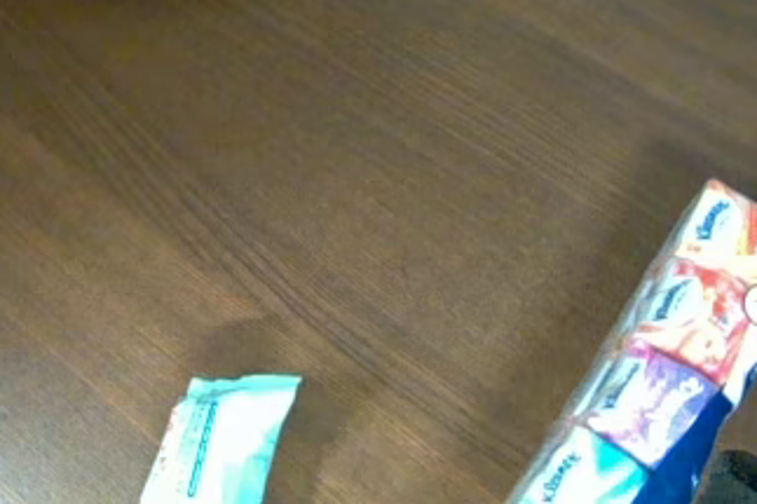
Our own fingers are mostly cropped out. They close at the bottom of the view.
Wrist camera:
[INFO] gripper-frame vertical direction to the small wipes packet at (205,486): down
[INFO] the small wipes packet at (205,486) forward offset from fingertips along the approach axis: 219mm
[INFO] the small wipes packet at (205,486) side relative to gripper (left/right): left
